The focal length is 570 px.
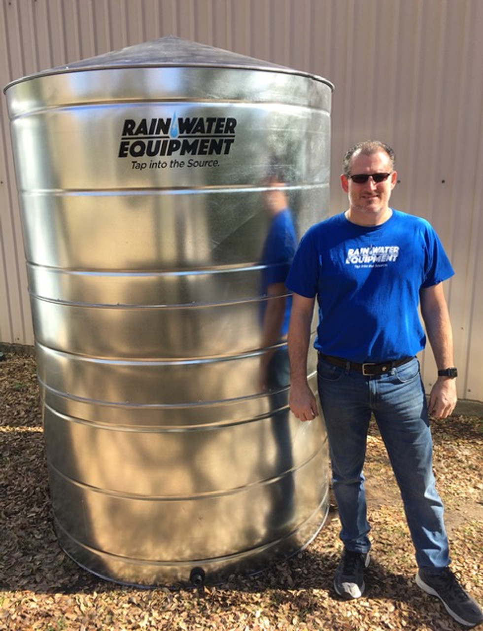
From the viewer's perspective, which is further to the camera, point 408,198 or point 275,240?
point 408,198

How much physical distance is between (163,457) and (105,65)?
76.7 inches

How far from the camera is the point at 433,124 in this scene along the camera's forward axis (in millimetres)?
5078

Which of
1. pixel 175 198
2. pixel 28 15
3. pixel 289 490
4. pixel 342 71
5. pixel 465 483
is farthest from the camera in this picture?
pixel 28 15

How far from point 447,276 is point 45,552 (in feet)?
9.75

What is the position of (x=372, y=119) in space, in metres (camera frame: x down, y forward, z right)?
(-1.83, 5.30, 1.22)

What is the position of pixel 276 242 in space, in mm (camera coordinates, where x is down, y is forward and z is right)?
(-381, 2982, 182)

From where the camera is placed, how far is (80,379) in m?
3.06

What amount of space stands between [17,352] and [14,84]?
5387 millimetres

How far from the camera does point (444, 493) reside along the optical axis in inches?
168

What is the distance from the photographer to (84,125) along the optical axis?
106 inches

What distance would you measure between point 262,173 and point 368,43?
10.1 ft

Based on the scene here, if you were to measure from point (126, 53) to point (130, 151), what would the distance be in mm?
674

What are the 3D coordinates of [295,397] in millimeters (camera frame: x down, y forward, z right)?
(435, 3012, 288)

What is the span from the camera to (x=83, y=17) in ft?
20.7

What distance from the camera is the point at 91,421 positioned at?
3.09 meters

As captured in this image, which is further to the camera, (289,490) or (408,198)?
(408,198)

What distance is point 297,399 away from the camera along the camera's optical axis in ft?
9.86

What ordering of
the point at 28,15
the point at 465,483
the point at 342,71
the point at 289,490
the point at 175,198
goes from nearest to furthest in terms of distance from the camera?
1. the point at 175,198
2. the point at 289,490
3. the point at 465,483
4. the point at 342,71
5. the point at 28,15

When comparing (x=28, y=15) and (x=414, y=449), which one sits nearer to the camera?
(x=414, y=449)

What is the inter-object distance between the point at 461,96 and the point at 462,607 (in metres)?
4.03

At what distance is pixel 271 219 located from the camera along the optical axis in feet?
9.64

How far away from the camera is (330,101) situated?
10.8 feet
